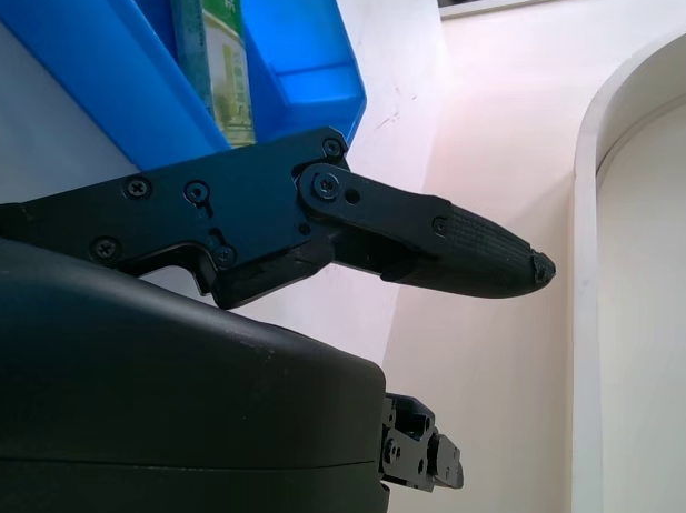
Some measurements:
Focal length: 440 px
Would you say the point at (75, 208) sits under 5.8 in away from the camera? Yes
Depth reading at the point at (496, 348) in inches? 36.0 in
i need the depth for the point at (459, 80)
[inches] 50.4 in
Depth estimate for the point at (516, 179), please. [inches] 42.4 in
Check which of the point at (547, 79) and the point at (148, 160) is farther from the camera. The point at (547, 79)
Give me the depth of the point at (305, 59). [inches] 12.7 in
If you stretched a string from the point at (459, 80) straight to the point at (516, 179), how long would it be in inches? 15.6 in
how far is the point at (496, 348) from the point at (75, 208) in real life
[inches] 36.9 in
